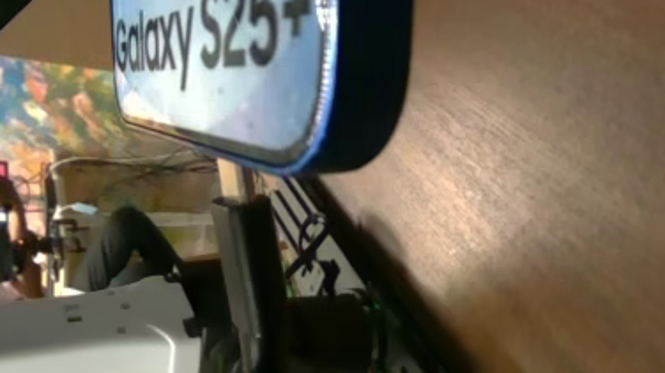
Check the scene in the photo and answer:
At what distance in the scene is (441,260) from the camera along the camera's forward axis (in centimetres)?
40.4

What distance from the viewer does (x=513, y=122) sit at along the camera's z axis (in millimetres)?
357

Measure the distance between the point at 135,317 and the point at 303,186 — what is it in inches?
9.77

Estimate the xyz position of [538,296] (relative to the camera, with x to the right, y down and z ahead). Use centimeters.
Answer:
(11.6, 6.3, 33.7)

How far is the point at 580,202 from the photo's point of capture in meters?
0.32

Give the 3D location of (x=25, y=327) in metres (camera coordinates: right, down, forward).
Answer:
(-0.165, 0.076, 0.291)

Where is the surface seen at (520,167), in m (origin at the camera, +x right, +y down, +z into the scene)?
(0.110, -0.011, 0.351)

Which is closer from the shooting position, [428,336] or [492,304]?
[492,304]

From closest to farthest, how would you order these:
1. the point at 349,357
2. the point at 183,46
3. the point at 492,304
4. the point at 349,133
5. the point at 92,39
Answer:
the point at 349,133 < the point at 183,46 < the point at 492,304 < the point at 349,357 < the point at 92,39

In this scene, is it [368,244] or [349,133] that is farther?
[368,244]

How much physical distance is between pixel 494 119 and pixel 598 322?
0.13 metres

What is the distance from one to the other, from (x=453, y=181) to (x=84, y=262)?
5.324 feet

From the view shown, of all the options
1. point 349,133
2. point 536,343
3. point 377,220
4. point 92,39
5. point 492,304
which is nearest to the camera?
point 349,133

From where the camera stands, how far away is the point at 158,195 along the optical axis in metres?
2.45

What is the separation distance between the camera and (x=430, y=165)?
0.42m

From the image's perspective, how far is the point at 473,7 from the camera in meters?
0.39

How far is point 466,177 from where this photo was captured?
1.271ft

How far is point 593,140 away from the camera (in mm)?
313

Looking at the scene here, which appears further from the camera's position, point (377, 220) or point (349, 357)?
point (377, 220)

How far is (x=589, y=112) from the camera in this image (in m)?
0.32

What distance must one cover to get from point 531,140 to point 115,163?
234.6 cm

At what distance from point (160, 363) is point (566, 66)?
27.9cm

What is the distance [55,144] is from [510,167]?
244.3 cm
